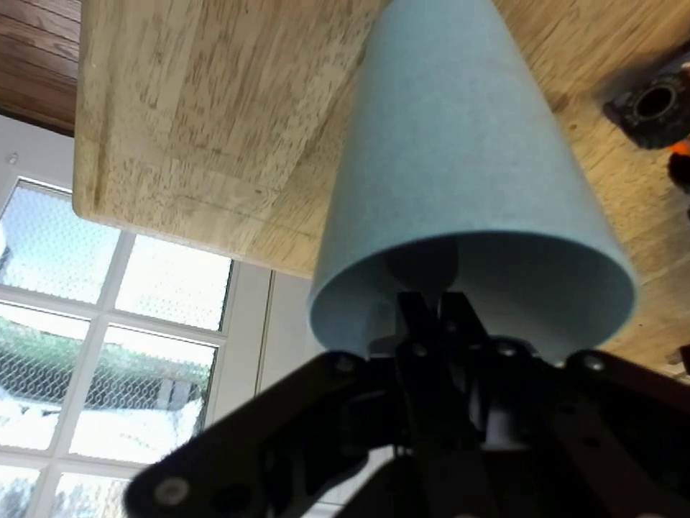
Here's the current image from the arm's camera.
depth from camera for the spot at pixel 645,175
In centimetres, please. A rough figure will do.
Approximately 28 cm.
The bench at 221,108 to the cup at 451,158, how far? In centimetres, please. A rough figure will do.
I'd say 16 cm.
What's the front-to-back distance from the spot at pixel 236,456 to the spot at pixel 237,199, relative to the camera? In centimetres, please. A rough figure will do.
That's about 22 cm.
